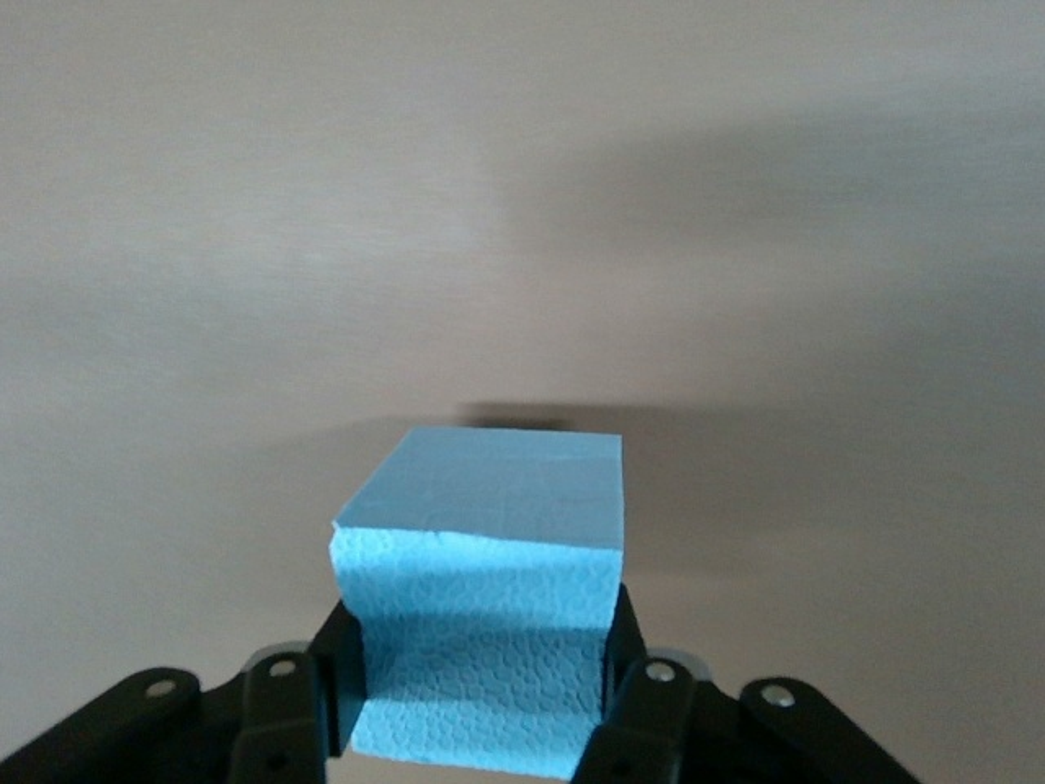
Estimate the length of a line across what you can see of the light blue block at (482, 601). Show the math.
Actual size ≈ 5.7 cm
Edge pixels: (341, 594), (613, 608)
Apparent size = √((613 - 341)² + (608 - 594)²) = 272 px
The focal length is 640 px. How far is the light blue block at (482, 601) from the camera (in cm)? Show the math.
Distance = focal length × actual size / apparent size = 640 × 5.7 / 272 = 13.4 cm
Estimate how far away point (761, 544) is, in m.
0.21
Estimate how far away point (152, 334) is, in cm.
20.9
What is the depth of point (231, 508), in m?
0.22
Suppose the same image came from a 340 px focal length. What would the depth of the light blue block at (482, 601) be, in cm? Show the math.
Distance = focal length × actual size / apparent size = 340 × 5.7 / 272 = 7.1 cm
